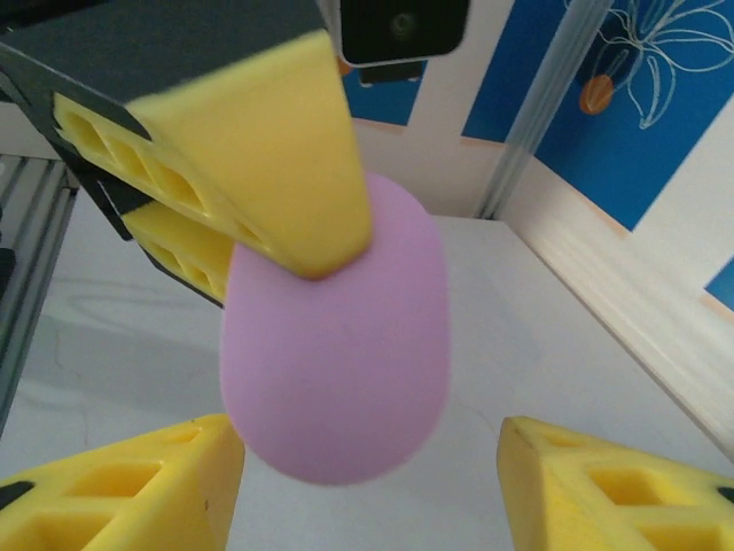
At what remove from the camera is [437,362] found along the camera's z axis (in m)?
0.076

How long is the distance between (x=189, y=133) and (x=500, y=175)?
0.858 meters

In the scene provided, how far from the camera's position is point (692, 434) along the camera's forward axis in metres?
0.529

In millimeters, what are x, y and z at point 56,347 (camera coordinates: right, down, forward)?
(-269, 63, 390)

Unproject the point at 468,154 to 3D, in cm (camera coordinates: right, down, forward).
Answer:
(18.9, -22.1, 82.0)

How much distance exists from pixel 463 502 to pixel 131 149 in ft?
1.282

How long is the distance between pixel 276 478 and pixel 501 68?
68.8 cm

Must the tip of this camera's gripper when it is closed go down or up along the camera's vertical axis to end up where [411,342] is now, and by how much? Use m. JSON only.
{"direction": "up", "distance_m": 0.022}

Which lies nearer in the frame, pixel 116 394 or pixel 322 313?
pixel 322 313

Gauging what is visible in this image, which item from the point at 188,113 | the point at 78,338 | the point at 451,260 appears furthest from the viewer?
the point at 451,260

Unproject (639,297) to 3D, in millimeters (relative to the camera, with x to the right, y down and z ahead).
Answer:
(390, 32, 635)

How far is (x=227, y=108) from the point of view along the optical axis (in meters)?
0.066

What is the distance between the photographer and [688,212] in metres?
0.579

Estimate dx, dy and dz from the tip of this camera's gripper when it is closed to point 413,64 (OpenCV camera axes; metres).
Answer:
(0.016, -0.107, 0.062)

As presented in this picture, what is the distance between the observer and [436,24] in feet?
0.455

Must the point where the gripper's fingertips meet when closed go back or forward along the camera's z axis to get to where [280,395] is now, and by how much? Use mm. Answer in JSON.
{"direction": "back", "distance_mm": 23}

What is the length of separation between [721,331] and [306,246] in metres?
0.647

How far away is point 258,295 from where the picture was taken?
0.076 metres

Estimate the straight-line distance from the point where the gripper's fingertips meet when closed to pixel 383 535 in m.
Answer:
0.297

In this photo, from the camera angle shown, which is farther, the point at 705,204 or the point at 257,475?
the point at 705,204

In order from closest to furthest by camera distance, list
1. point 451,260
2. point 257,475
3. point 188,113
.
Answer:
point 188,113
point 257,475
point 451,260

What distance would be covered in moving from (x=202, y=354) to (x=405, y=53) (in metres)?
0.360

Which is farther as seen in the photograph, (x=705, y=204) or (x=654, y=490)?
(x=705, y=204)

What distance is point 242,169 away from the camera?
6.7cm

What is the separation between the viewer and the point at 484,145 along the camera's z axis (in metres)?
0.818

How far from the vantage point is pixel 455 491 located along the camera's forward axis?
386 mm

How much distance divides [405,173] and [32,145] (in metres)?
0.556
